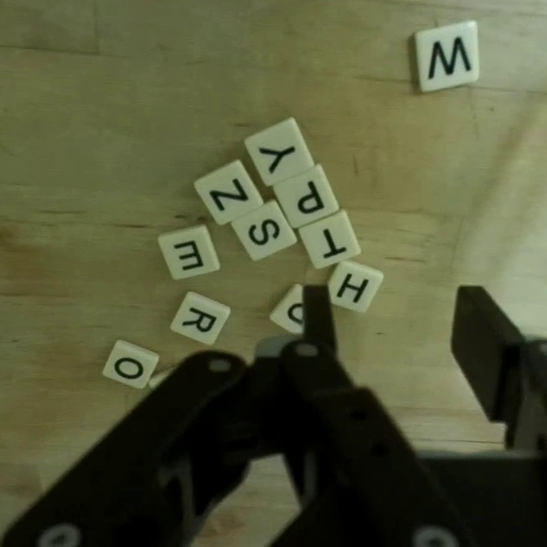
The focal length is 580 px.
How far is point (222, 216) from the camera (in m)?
0.209
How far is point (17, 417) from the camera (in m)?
0.258
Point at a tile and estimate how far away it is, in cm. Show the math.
Pixel: (189, 255)
Endpoints: (164, 259), (213, 245)
Size in pixels = √((213 - 164)² + (259 - 245)²) = 51 px
True size ≈ 1.9 cm
Depth = focal length · true size / size in pixels = 580 · 1.9 / 51 = 21.6 cm
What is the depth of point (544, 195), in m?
0.212
